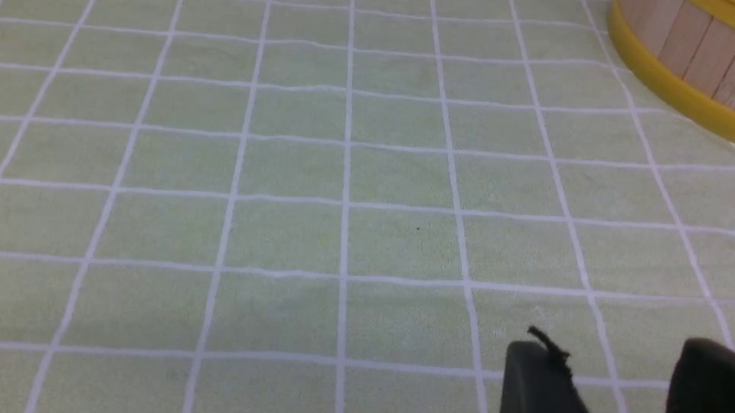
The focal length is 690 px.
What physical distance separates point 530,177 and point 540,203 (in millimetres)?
16

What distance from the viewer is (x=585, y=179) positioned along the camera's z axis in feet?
1.034

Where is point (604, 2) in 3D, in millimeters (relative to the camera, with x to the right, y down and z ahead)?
(146, -126, 437)

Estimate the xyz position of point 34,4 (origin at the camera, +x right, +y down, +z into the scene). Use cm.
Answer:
(-17.8, -10.8, 36.7)

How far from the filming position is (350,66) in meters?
0.358

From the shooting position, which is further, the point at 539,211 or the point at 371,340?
the point at 539,211

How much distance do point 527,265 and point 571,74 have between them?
0.145 metres

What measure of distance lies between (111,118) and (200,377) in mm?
141

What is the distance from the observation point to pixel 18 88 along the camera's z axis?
12.41 inches

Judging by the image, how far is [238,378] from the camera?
223 millimetres

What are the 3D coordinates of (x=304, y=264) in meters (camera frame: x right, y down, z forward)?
(-0.024, 0.022, 0.261)

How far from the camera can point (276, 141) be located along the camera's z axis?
30.9cm

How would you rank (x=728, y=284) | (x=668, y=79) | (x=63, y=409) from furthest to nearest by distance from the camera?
(x=668, y=79) → (x=728, y=284) → (x=63, y=409)

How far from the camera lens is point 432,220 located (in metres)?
0.286

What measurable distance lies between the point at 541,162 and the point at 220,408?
18.4cm

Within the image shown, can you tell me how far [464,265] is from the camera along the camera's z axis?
270 millimetres

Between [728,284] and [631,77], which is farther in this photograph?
[631,77]

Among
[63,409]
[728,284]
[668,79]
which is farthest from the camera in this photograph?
[668,79]

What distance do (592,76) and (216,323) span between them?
247mm

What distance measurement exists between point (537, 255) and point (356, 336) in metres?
0.085

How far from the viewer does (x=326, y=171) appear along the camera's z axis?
29.9 centimetres

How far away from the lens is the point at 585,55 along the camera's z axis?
15.38 inches

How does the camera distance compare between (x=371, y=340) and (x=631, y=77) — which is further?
(x=631, y=77)
